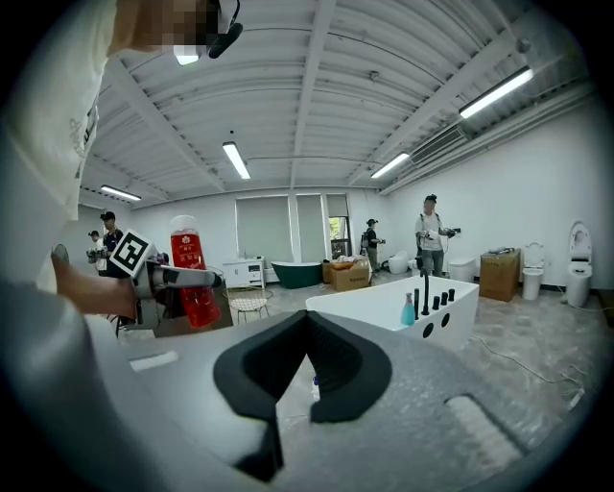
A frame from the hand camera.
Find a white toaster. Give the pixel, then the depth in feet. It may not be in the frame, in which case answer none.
none
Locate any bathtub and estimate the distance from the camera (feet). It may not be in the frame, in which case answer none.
(369, 307), 3.2 ft
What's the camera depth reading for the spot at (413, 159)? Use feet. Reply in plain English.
The camera sees the spot at (413, 159) at a depth of 7.8 ft.
